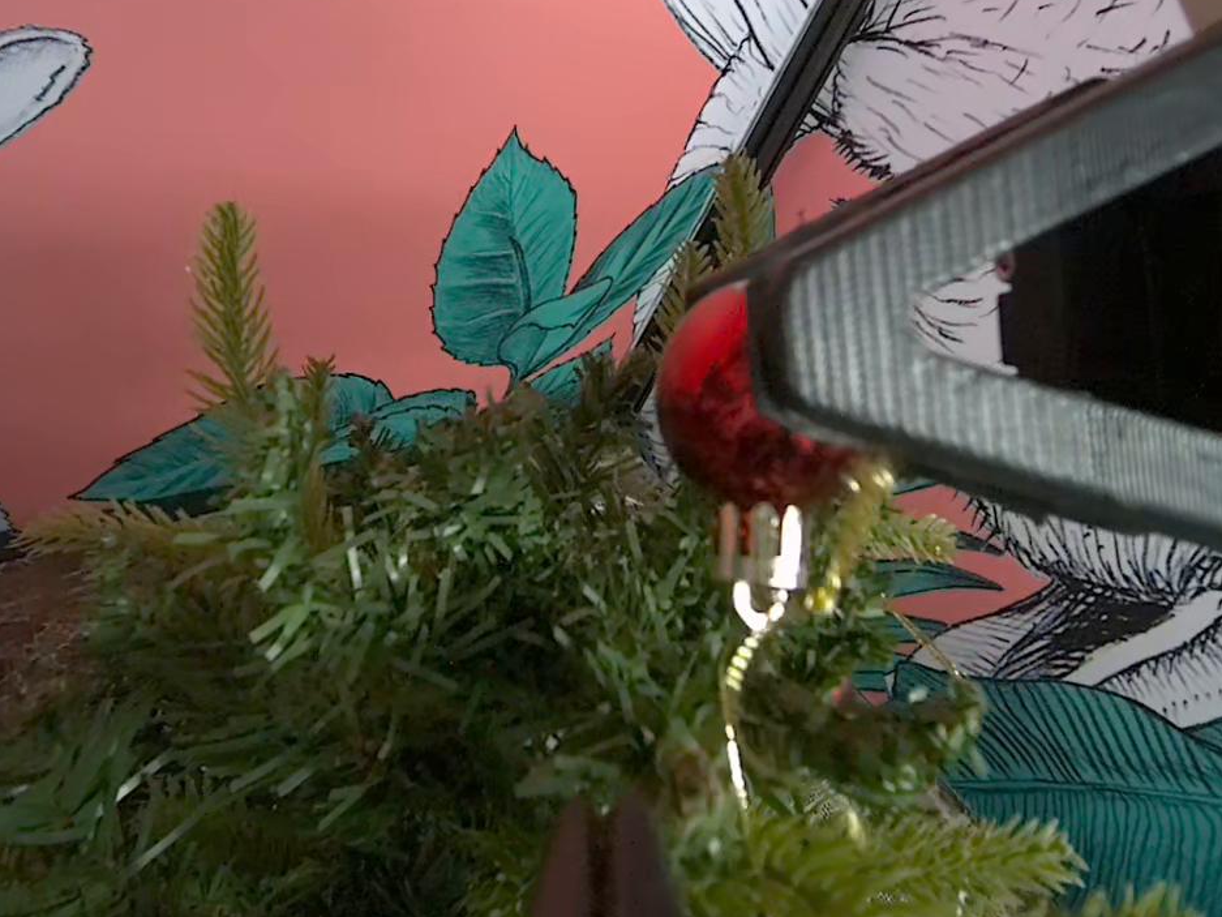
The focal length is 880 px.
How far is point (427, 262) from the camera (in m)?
0.671
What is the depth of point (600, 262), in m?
0.825
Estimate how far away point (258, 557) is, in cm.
13.6
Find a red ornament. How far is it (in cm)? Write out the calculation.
Location: (757, 462)
Opposite edges: (677, 328), (801, 505)
Size in the image = √((801 − 677)² + (505 − 328)²) = 216 px
True size ≈ 2.4 cm
Depth = focal length × true size / size in the image = 880 × 2.4 / 216 = 9.8 cm
